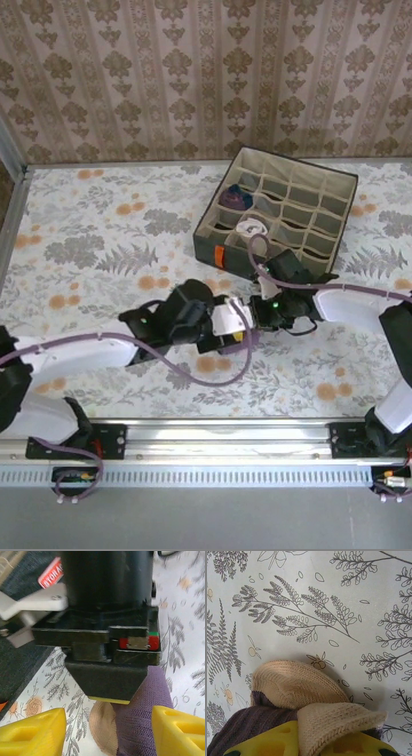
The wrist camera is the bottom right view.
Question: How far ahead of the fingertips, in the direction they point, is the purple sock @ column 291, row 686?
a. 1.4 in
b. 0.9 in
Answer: b. 0.9 in

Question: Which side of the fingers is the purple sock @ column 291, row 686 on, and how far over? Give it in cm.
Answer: Left 1.0 cm

